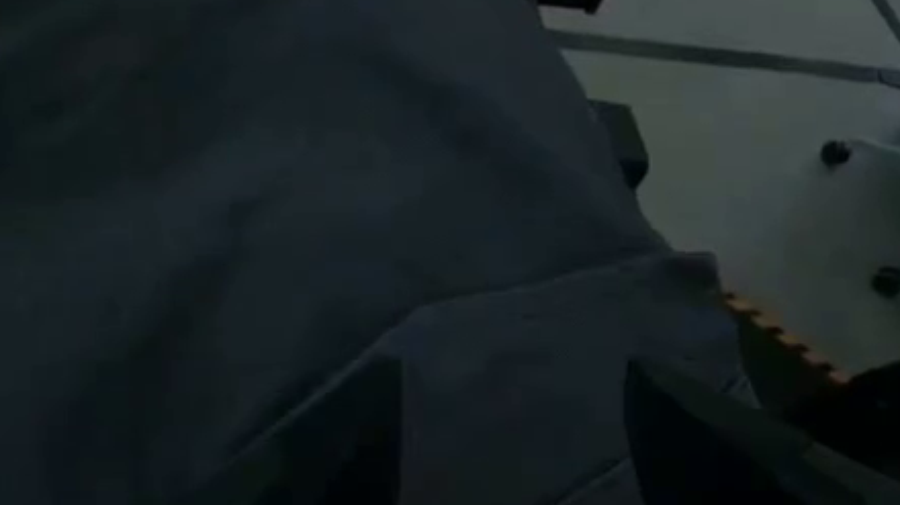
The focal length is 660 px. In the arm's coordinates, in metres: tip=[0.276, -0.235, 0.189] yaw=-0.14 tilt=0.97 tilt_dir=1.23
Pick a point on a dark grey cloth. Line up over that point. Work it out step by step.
Dark grey cloth: at (506, 422)
Going straight down, the gripper lands at: (451, 476)
Error right in the picture ≈ 0.012 m
Error up in the picture ≈ 0.013 m
Picture right, in the arm's axes = (cos(yaw), sin(yaw)) = (cos(-0.14), sin(-0.14)) = (0.990, -0.140)
Picture up, in the arm's axes = (-sin(yaw), cos(yaw)) = (0.140, 0.990)
Move = error right × picture right + error up × picture up = 0.012 × (0.990, -0.140) + 0.013 × (0.140, 0.990) = (0.014, 0.011) m
New position = tip + move = (0.276, -0.235) + (0.014, 0.011) = (0.290, -0.224) m
Length of the move = √(0.014² + 0.011²) = 0.018 m
Lined up to begin with (within 0.02 m)? 0.018 < 0.02, so yes
